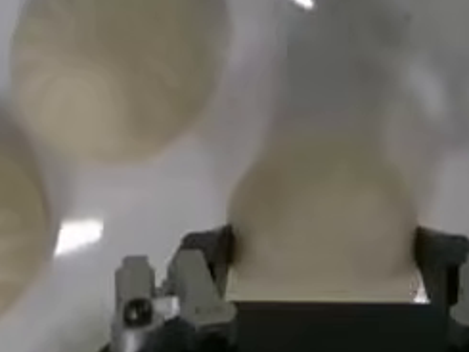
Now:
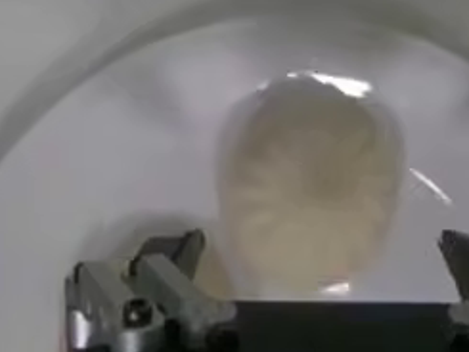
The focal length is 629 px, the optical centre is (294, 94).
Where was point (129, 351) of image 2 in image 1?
on the gripper
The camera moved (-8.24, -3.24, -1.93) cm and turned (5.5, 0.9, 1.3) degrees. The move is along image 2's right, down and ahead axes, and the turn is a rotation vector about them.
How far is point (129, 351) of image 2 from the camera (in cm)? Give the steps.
Same point in image 1: it moves with the camera, so can't triangulate
Depth ≈ 13.9 cm
